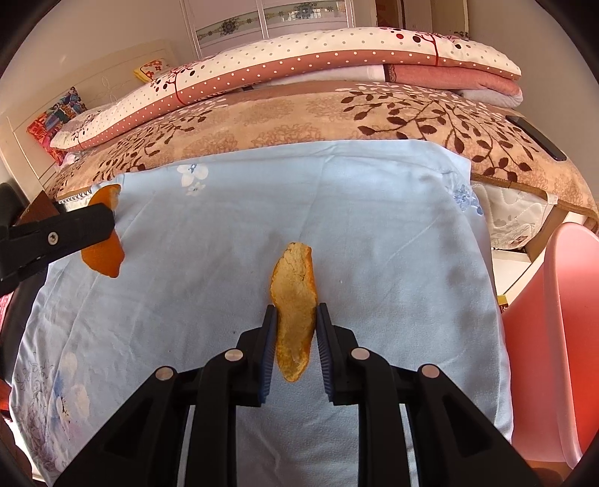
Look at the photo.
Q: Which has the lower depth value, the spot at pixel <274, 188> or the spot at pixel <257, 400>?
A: That would be the spot at pixel <257, 400>.
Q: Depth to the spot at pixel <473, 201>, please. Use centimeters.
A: It's about 16 cm away.
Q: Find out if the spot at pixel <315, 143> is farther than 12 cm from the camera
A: Yes
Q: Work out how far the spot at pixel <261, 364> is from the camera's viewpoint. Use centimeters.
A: The camera is 8 cm from the spot at pixel <261, 364>.
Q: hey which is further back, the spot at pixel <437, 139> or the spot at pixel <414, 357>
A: The spot at pixel <437, 139> is the farther one.
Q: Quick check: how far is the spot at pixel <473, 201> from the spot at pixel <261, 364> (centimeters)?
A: Roughly 21 cm in a straight line.
